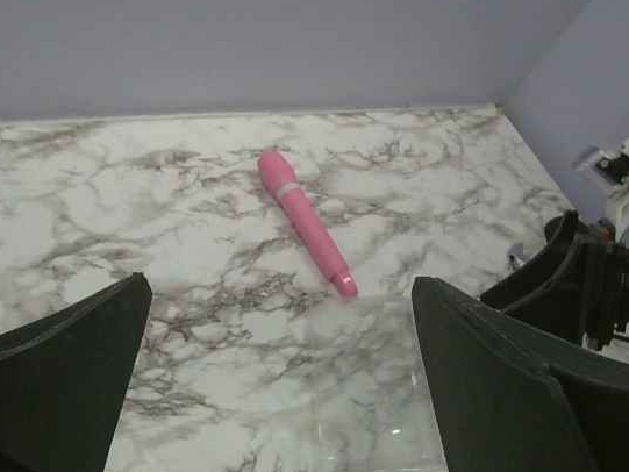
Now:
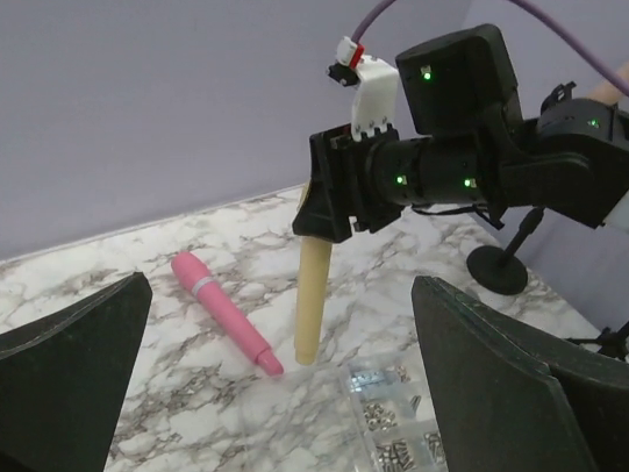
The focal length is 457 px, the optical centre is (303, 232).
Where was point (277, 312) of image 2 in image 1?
[355, 234]
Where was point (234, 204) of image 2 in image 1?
[322, 113]
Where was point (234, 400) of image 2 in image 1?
[305, 312]
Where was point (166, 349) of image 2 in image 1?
[244, 246]
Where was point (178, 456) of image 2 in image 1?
[247, 352]
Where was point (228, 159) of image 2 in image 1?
[332, 63]
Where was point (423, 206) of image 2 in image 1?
moved
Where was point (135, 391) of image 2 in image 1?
[210, 281]
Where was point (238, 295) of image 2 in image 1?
[319, 209]
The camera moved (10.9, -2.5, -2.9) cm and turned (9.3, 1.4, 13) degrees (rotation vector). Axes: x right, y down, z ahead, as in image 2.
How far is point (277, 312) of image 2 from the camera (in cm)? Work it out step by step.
In image 1: (355, 234)
Lens distortion: small
Corrected for the turn = (355, 234) rotated by (-9.3, -1.4, -13) degrees = (352, 297)
Shift in x = 352 - 277 = 75 px
Pixels from centre = 352 - 303 = 49 px
Depth = (focal length × move right - pixels from centre × move ahead) / shift = (457 × 10.9 - 49 × (-2.9)) / 75 = (4981.3 - (-142.1)) / 75 = 5123.4 / 75 = 68.3 cm
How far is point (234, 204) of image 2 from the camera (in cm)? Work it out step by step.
In image 1: (322, 113)
Lens distortion: small
Corrected for the turn = (322, 113) rotated by (-9.3, -1.4, -13) degrees = (292, 189)
Shift in x = 292 - 234 = 58 px
Pixels from centre = 292 - 303 = -11 px
Depth = (focal length × move right - pixels from centre × move ahead) / shift = (457 × 10.9 - (-11) × (-2.9)) / 58 = (4981.3 - 31.9) / 58 = 4949.4 / 58 = 85.3 cm
